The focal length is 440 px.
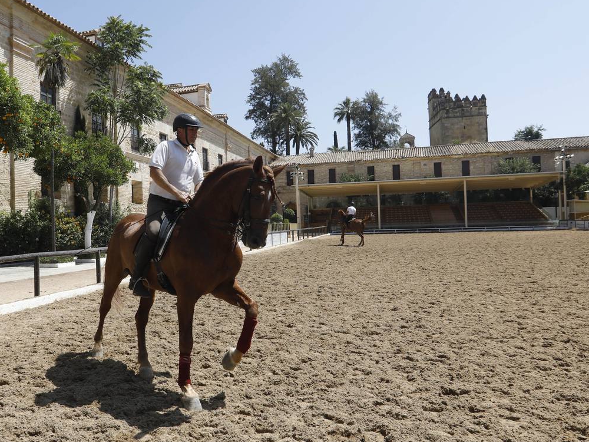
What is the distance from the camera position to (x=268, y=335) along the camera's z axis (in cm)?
530

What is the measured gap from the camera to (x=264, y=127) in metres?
59.1

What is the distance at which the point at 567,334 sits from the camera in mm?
4995

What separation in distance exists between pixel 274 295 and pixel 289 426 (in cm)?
486

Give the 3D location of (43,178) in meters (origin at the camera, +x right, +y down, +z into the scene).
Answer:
(-9.61, -1.62, 16.61)

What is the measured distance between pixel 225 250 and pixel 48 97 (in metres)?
18.4

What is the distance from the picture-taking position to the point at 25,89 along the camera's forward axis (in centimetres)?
1662

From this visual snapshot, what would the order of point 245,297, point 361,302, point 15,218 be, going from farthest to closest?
1. point 15,218
2. point 361,302
3. point 245,297

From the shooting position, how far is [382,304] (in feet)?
22.7

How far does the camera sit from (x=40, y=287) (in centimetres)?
811

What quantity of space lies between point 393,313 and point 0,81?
1112cm

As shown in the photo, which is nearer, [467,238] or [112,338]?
[112,338]

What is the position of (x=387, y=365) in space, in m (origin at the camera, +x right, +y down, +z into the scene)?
(0.88, 1.37, 4.19)

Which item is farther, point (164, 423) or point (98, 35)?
point (98, 35)

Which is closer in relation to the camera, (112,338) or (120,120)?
(112,338)

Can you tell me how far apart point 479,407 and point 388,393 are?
67cm

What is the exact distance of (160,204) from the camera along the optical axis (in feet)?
13.2

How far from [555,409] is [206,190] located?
3126mm

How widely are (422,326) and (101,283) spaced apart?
6689 millimetres

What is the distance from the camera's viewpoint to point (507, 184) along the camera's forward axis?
4018cm

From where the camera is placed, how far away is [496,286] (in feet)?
26.6

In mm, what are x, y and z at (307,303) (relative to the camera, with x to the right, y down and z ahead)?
(200, 1332, 7161)

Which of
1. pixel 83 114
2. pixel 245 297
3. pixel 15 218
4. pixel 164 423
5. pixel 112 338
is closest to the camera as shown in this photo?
pixel 164 423
